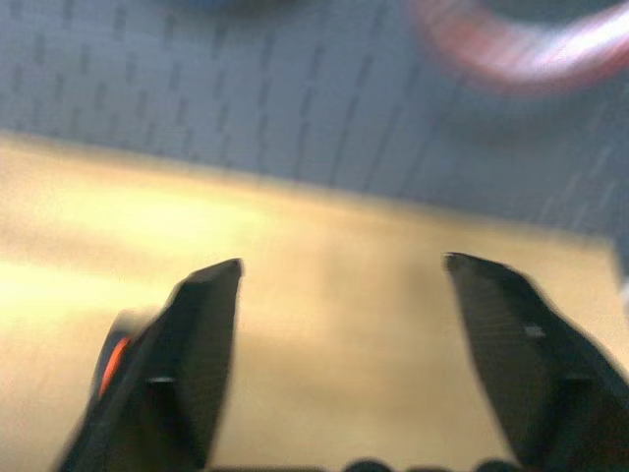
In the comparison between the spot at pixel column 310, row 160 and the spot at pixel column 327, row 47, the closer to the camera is the spot at pixel column 327, row 47.
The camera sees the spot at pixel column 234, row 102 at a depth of 8.7 inches.
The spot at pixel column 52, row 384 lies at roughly 7.3 inches from the camera.
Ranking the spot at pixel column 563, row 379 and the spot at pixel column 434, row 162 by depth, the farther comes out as the spot at pixel column 434, row 162.
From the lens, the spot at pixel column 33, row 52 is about 8.1 inches away.
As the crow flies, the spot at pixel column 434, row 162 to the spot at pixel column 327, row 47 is 4.0 inches.
